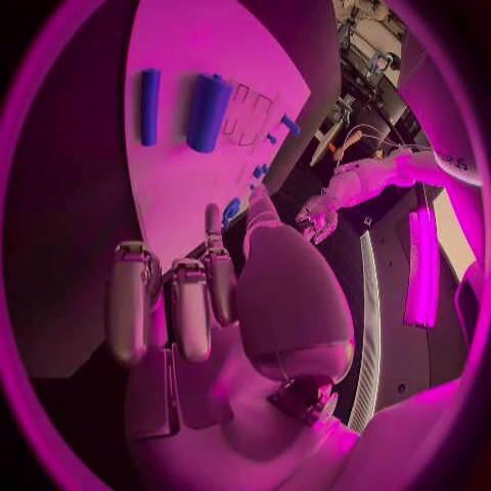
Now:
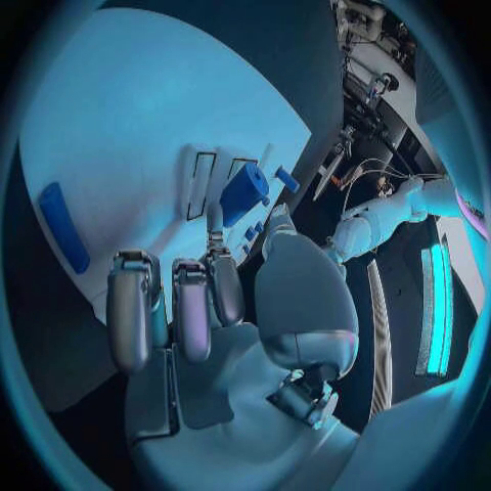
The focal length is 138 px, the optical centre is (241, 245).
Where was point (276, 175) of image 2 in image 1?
[282, 121]
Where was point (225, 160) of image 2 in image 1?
[253, 95]
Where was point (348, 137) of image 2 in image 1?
[347, 106]
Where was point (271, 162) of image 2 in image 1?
[279, 109]
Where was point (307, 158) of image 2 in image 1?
[306, 114]
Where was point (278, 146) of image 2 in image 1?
[284, 97]
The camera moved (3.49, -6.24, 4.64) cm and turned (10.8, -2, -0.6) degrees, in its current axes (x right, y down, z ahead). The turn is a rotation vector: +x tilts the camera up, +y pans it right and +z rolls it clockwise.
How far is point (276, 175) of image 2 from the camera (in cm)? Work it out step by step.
Same point in image 1: (282, 121)
Lens distortion: too large to triangulate
Estimated depth ≈ 22.7 cm
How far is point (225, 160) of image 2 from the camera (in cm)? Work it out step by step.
Same point in image 1: (253, 95)
Lens distortion: too large to triangulate
Estimated depth ≈ 11.1 cm
